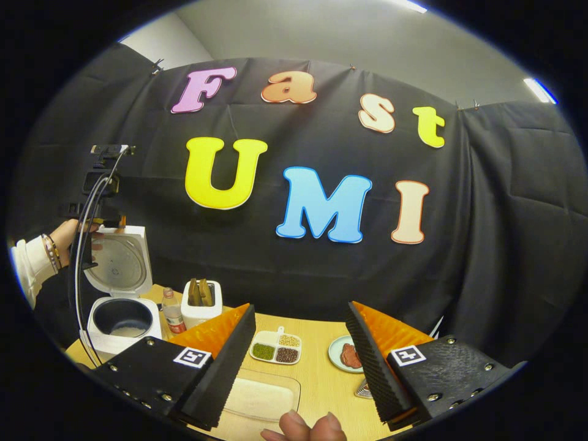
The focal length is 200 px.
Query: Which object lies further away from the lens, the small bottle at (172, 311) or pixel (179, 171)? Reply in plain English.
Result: Comparing how far the small bottle at (172, 311) and pixel (179, 171) are from the camera, the farther is pixel (179, 171).
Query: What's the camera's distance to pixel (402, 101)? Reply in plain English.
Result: Relative to the camera, pixel (402, 101) sits at a depth of 69.5 cm.
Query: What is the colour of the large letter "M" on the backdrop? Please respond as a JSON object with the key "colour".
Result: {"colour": "blue"}
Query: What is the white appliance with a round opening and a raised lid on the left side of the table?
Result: A rice cooker
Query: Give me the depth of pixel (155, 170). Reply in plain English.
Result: Pixel (155, 170) sits 64.5 cm from the camera.
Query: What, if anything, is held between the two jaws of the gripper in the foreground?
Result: The gripper's jaws are open and hold nothing.
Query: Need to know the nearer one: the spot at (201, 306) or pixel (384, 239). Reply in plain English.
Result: In this photo, of the spot at (201, 306) and pixel (384, 239), the one closer to the camera is the spot at (201, 306).
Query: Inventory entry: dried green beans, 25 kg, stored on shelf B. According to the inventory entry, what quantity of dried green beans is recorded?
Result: The recorded quantity of dried green beans is 25 kg.
